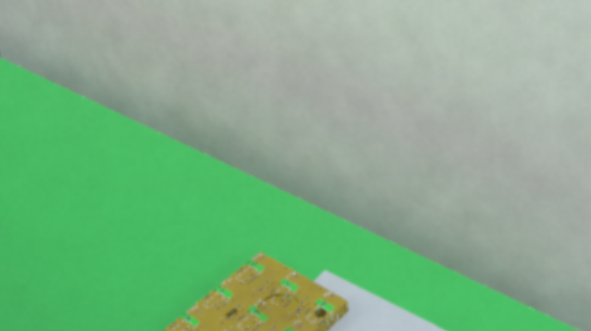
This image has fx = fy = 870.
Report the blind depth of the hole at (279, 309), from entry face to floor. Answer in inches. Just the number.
0.2
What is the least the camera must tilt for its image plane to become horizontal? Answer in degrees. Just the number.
53
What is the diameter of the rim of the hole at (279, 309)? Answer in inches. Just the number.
2.1
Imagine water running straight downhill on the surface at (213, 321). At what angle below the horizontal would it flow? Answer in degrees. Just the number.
0
